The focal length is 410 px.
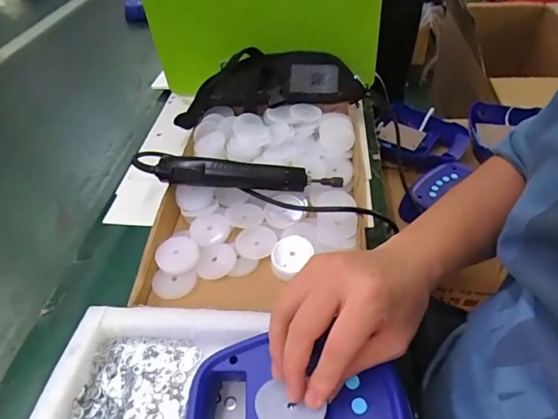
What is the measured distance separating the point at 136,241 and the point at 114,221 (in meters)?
0.044

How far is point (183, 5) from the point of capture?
46.2 cm

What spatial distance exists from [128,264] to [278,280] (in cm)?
20.2

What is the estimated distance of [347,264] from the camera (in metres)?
0.293

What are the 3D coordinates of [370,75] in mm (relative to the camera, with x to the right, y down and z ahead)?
(165, -241, 742)

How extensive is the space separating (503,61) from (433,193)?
1.385 m

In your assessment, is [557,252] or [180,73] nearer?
[557,252]

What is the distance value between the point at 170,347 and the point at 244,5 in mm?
440

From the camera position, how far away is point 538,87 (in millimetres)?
1199

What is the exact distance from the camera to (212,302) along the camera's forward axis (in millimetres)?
460

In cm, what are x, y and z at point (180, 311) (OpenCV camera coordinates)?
(-9.8, 10.2, 40.9)

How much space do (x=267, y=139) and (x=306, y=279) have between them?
14.02 inches

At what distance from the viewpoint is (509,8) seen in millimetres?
1719

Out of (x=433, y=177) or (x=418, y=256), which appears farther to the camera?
(x=433, y=177)

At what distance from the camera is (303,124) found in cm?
65.2

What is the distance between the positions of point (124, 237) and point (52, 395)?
0.747 ft

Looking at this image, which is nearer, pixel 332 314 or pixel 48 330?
pixel 332 314

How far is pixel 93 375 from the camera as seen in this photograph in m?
0.386

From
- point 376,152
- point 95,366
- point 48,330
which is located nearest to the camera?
point 95,366

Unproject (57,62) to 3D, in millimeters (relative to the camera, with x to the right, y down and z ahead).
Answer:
(-602, -399, 1116)

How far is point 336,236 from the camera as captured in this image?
505mm

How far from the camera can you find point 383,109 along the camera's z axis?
0.882 m

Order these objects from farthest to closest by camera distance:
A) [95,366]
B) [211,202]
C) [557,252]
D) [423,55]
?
1. [423,55]
2. [211,202]
3. [95,366]
4. [557,252]
